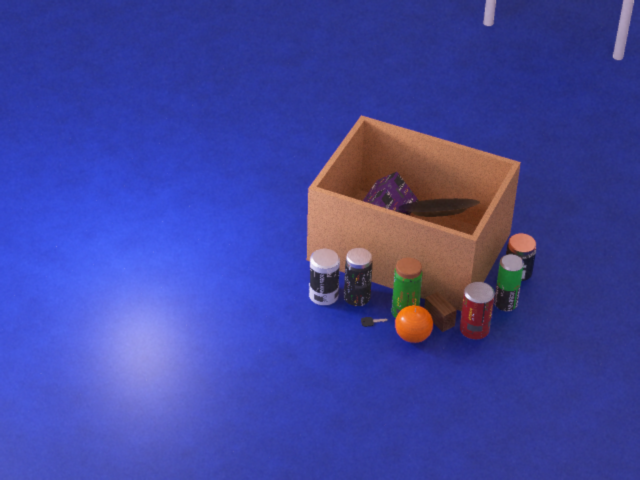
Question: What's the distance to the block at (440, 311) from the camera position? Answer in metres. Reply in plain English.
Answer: The estimated depth of the block at (440, 311) from the camera is 3.30 metres.

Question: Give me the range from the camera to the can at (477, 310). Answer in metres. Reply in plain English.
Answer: The can at (477, 310) appears at a camera distance of 3.25 metres.

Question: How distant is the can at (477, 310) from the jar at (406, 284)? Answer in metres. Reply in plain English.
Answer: The vector from the jar at (406, 284) to the can at (477, 310) has a length of 0.16 metres.

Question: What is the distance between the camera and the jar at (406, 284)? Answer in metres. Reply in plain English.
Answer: The jar at (406, 284) sits 3.27 metres from the camera.

